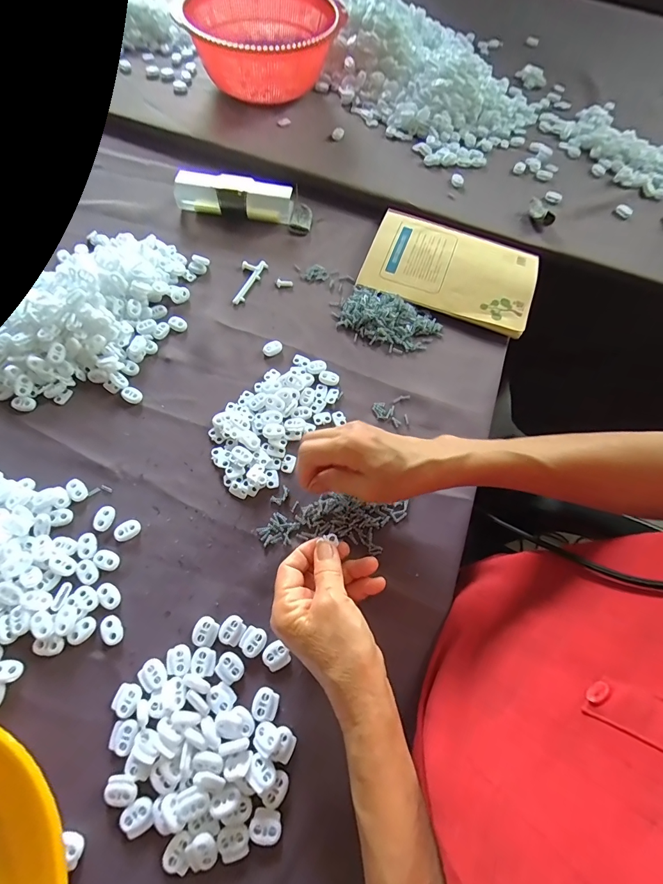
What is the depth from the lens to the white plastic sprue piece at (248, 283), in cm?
47.5
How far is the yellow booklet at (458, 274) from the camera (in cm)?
48.4
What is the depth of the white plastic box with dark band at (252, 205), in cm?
50.5
